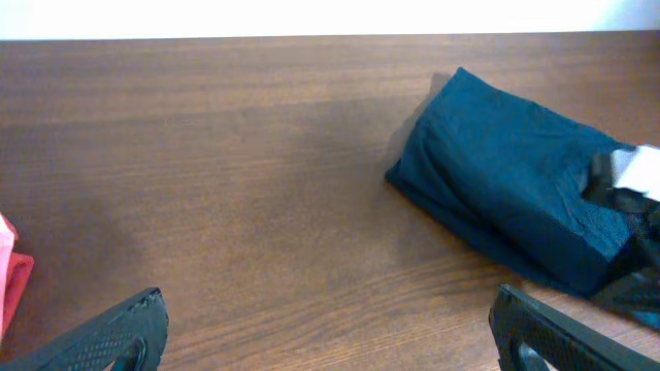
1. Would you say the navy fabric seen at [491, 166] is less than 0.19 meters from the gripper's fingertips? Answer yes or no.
no
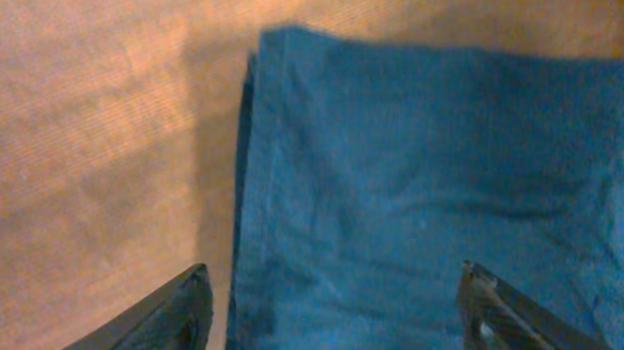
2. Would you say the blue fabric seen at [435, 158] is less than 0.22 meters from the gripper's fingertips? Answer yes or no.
yes
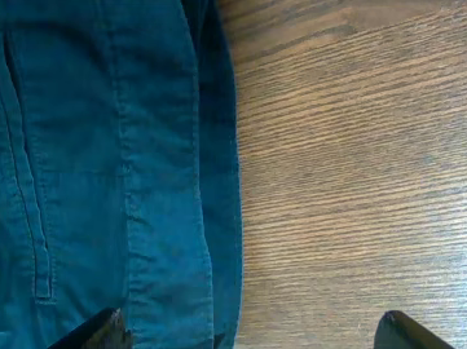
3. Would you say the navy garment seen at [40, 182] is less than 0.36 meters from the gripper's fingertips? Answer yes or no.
yes
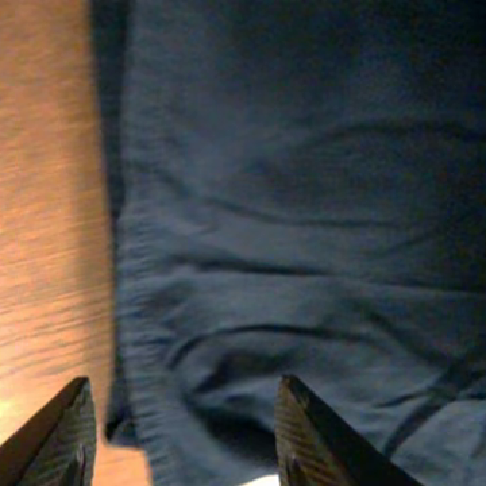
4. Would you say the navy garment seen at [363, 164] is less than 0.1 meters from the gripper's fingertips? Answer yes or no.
no
